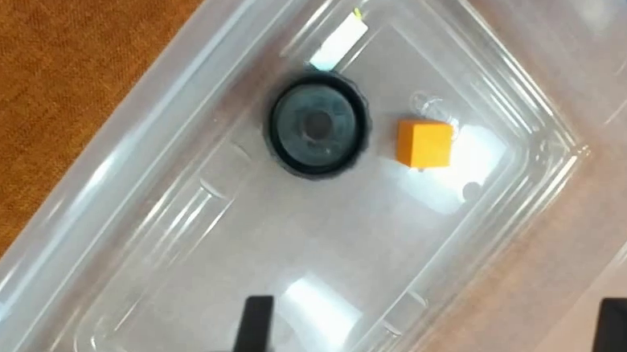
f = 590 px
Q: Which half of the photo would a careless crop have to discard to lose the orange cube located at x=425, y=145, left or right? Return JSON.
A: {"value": "right"}
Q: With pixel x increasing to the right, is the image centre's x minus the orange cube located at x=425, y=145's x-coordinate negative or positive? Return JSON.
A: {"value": "negative"}
